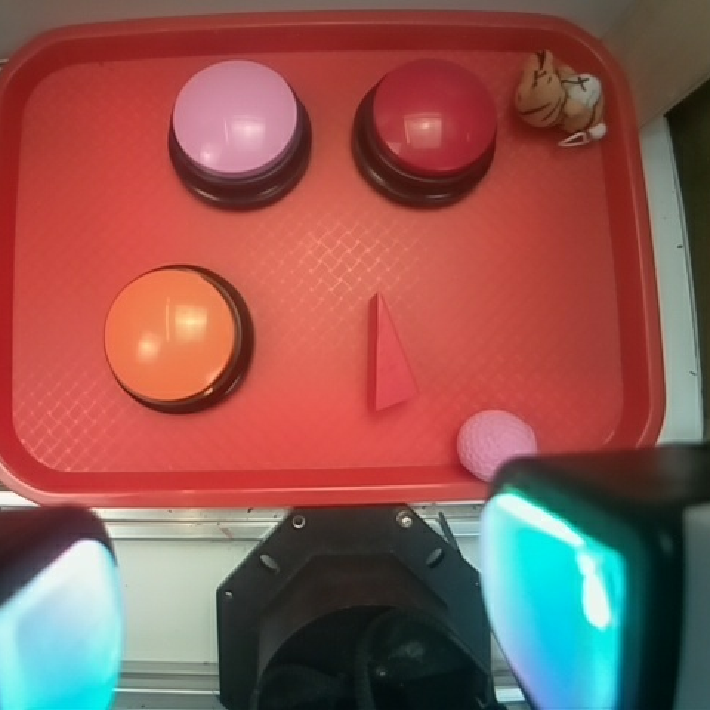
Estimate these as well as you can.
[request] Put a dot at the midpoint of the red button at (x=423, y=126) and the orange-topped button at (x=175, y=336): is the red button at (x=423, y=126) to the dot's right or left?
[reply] right
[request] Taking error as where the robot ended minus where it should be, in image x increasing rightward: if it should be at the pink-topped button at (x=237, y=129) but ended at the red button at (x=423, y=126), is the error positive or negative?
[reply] positive
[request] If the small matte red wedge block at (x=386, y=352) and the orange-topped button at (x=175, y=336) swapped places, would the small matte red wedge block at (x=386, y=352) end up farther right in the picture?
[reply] no
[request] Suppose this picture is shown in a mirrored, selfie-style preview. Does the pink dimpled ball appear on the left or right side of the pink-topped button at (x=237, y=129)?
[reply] left
